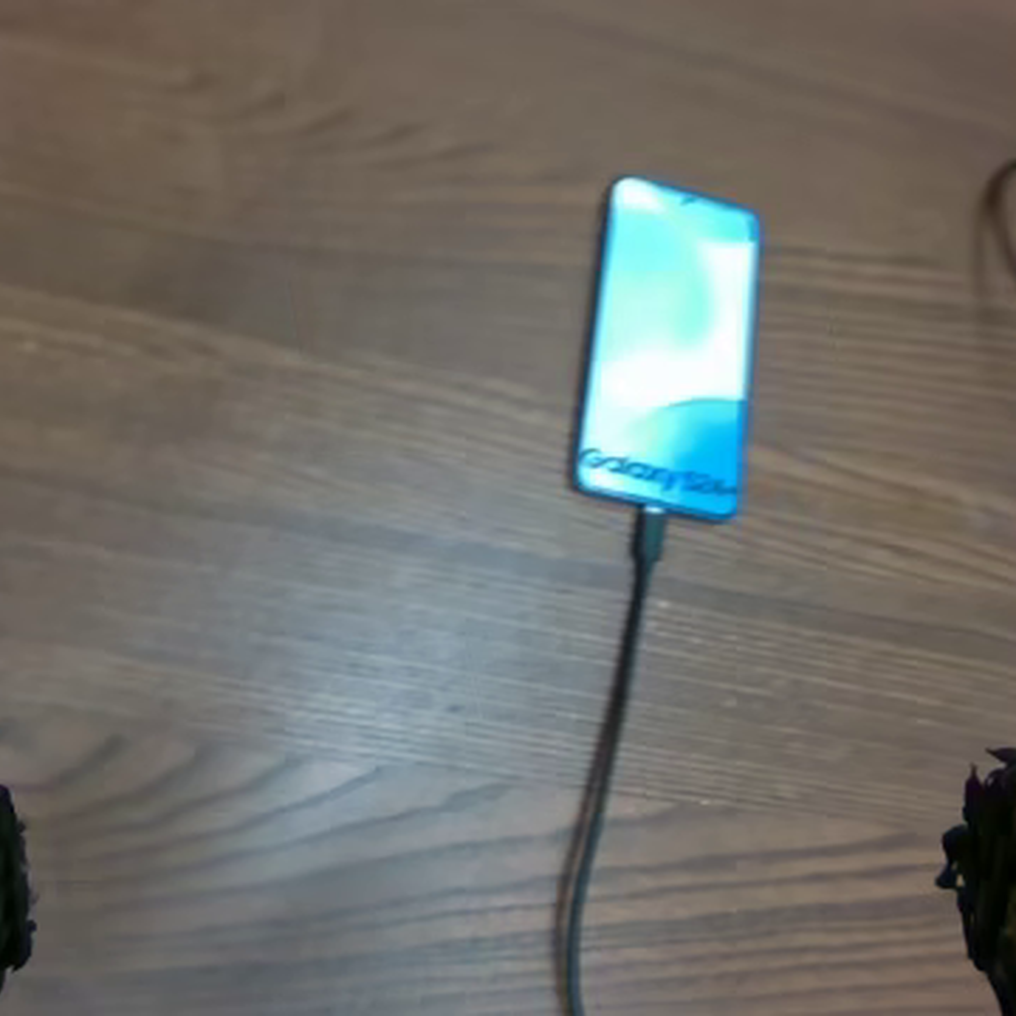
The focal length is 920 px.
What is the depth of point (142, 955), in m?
0.308
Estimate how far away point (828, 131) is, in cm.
47.9
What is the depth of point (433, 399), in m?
0.386
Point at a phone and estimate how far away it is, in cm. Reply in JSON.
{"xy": [664, 424], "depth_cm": 39.9}
